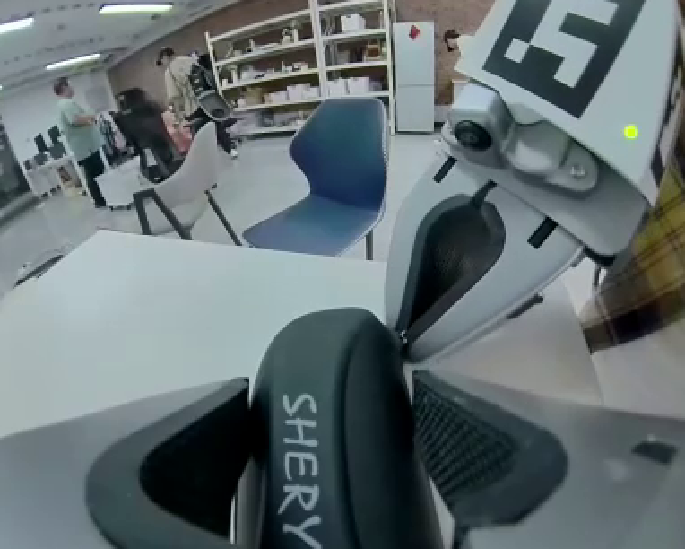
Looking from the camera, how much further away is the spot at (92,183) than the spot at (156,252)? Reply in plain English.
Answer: Around 2.76 metres deeper.
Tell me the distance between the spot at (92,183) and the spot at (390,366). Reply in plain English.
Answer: 4.99 metres or so.
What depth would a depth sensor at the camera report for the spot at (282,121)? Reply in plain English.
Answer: Its depth is about 4.06 metres.
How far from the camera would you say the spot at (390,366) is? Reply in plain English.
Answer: Roughly 0.11 metres from the viewpoint.
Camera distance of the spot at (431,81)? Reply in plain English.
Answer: 2.93 metres or so.
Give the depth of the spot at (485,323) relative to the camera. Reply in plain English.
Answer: Its depth is about 0.12 metres.
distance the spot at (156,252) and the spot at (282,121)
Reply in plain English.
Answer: I get 4.63 metres.
